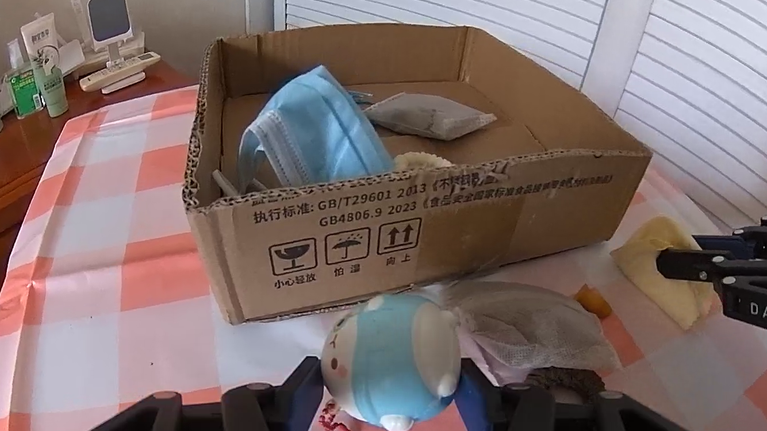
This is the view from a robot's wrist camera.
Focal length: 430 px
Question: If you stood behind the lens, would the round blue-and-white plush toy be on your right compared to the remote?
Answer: Yes.

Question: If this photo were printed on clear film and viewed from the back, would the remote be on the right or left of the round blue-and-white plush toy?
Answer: Right.

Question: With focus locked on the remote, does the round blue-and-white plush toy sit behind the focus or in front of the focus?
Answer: In front of the focus.

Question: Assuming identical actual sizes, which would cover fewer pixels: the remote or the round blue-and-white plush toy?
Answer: The remote.

